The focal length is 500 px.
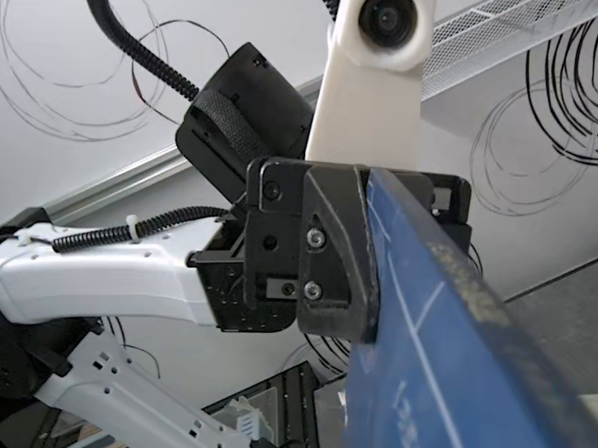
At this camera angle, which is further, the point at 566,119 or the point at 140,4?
the point at 566,119

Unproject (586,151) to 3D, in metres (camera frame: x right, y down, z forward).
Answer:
(0.452, -0.107, 0.735)

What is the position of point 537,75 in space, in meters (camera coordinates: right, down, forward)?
(0.347, -0.199, 0.697)

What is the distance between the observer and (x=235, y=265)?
0.325 m

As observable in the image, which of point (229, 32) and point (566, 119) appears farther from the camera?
point (566, 119)

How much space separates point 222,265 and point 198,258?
1.8 cm

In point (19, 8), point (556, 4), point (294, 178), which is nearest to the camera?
point (294, 178)

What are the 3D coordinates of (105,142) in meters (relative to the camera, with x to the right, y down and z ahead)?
(-0.239, -0.092, 0.709)

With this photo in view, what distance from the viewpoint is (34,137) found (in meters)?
0.704

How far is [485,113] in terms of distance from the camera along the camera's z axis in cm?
71.3

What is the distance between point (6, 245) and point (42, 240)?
0.028 metres

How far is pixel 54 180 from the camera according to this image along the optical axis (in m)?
0.723

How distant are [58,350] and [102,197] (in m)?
0.301

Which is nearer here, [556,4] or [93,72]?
[556,4]

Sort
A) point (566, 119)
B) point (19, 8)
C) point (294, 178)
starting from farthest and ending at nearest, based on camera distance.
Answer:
point (566, 119)
point (19, 8)
point (294, 178)

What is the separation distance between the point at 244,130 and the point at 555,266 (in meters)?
0.706

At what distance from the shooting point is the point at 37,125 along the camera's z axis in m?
0.699

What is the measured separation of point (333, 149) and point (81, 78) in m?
0.558

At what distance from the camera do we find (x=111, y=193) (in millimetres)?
710

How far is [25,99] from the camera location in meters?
0.688

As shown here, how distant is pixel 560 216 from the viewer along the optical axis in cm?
76.9

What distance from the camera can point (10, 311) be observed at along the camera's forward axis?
40.8cm

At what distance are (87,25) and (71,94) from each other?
0.080 m
